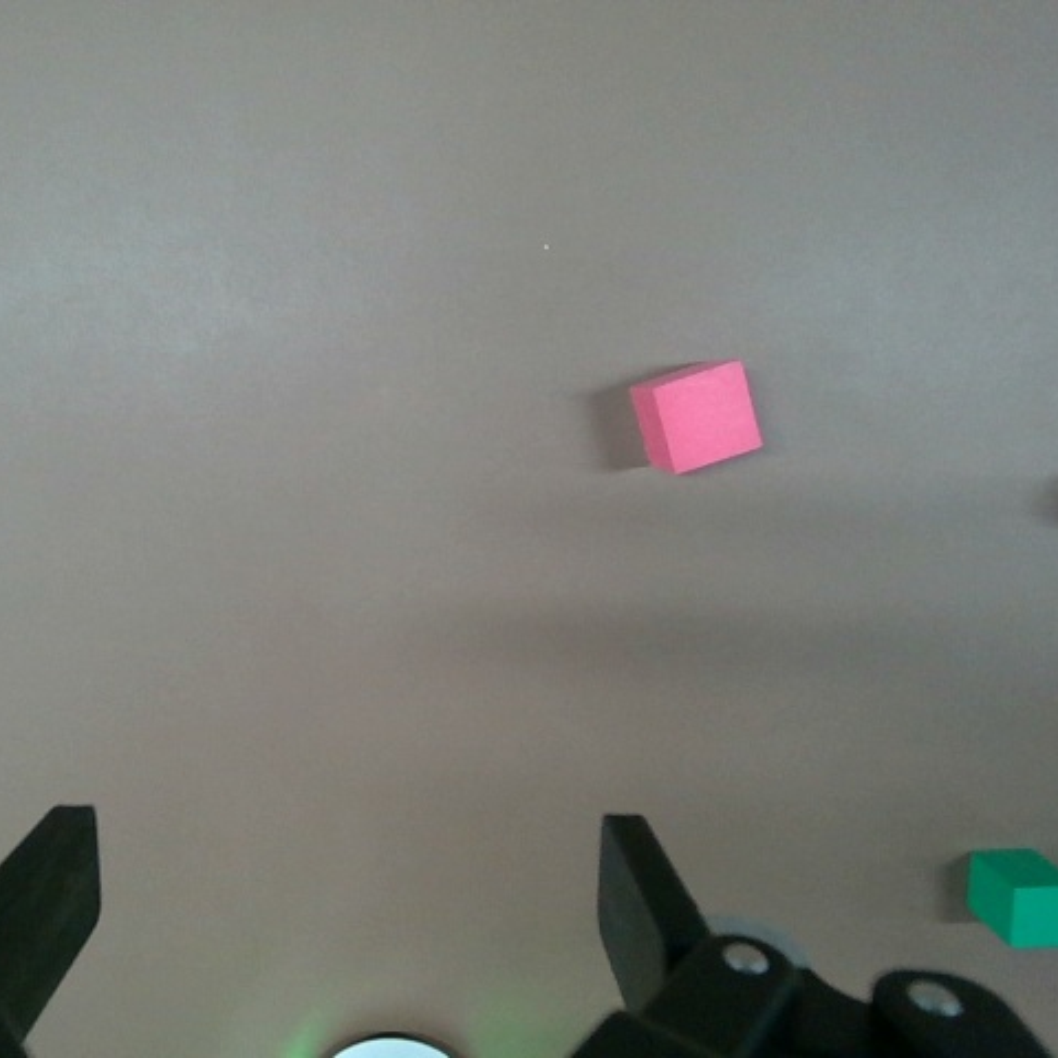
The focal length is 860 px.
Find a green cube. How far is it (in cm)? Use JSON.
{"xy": [1023, 895], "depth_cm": 62.3}
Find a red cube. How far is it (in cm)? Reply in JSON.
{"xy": [697, 415], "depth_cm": 55.0}
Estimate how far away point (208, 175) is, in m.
0.585
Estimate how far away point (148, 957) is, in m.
0.696
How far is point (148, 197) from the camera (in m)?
0.588
